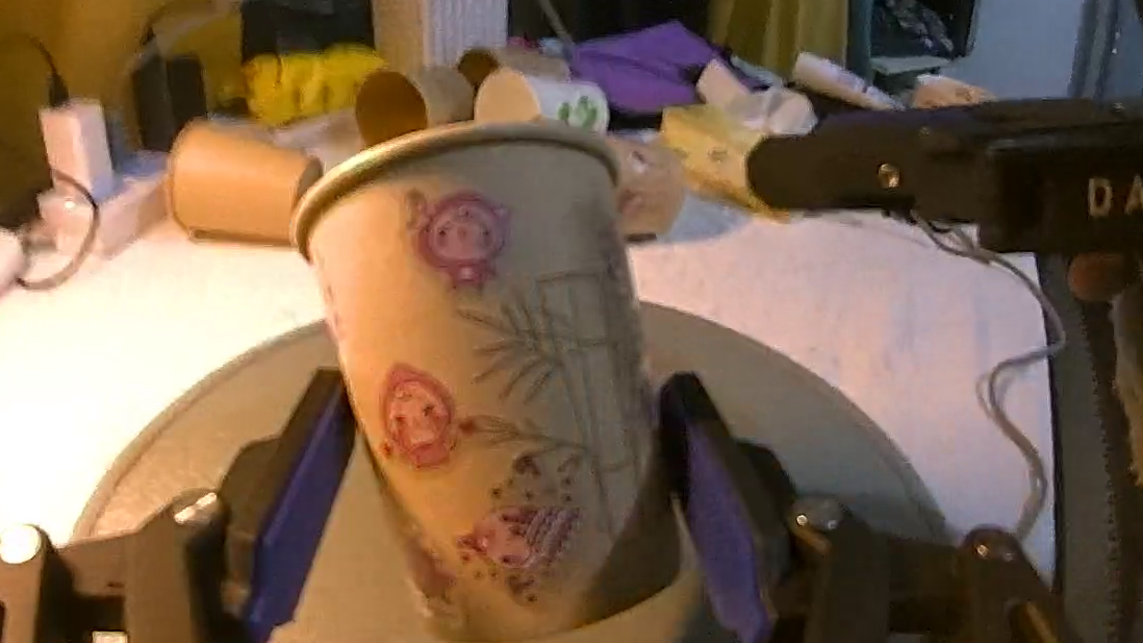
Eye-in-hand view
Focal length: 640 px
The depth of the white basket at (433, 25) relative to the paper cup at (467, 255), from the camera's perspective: farther.
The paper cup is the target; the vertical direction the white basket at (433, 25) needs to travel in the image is down.
